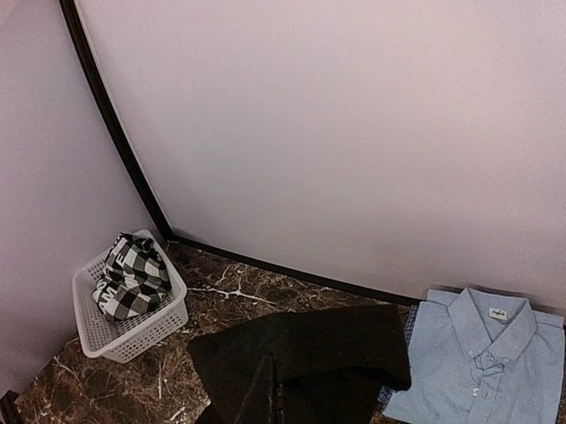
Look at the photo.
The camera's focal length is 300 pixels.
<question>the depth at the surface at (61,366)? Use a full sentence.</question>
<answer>The distance from the camera to the surface at (61,366) is 556 mm.</answer>
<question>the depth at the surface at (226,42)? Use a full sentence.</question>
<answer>The distance from the camera to the surface at (226,42) is 431 mm.</answer>
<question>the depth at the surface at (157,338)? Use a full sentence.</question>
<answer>The distance from the camera to the surface at (157,338) is 579 mm.</answer>
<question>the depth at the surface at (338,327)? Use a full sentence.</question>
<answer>The distance from the camera to the surface at (338,327) is 100 mm.</answer>
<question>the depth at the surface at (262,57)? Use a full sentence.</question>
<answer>The distance from the camera to the surface at (262,57) is 420 mm.</answer>
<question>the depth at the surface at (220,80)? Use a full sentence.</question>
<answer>The distance from the camera to the surface at (220,80) is 485 mm.</answer>
